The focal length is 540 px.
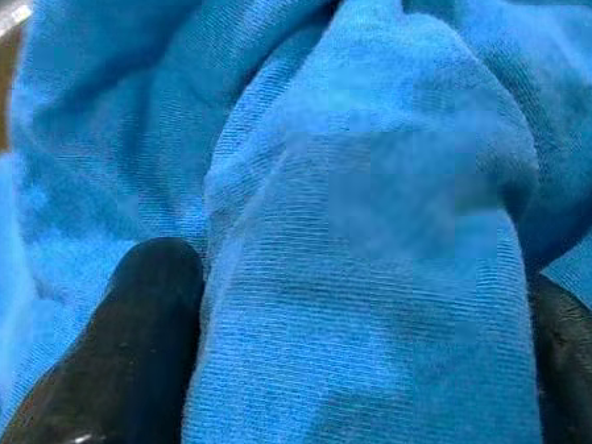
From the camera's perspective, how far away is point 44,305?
10.6 centimetres

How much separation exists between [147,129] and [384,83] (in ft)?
0.18

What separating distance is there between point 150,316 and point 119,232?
0.153 feet

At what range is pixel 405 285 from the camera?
65 millimetres

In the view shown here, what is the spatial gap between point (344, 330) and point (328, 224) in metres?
0.01

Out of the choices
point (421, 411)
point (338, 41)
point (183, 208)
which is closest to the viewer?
point (421, 411)

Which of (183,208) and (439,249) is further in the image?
(183,208)

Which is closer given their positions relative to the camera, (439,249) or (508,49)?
(439,249)

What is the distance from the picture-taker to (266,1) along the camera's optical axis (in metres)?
0.09

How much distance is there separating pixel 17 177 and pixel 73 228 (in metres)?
0.02

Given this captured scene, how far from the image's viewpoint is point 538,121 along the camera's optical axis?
9.0cm

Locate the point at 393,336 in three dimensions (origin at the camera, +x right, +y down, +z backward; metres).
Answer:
(0.012, 0.014, -0.063)

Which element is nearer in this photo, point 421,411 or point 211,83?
point 421,411

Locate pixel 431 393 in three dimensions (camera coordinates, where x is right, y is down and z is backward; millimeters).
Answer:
(16, 20, -61)

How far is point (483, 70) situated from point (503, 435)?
0.05 meters

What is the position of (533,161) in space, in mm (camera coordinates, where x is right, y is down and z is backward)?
(35, -9, -79)

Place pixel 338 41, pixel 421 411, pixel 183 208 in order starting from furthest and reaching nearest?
pixel 183 208, pixel 338 41, pixel 421 411

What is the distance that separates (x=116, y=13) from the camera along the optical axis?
9.9 centimetres

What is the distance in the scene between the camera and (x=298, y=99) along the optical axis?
3.09 inches

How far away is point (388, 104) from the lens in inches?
2.87

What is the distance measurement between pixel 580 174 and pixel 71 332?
10.0cm

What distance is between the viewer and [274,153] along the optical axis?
77mm

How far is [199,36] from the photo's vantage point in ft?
0.34
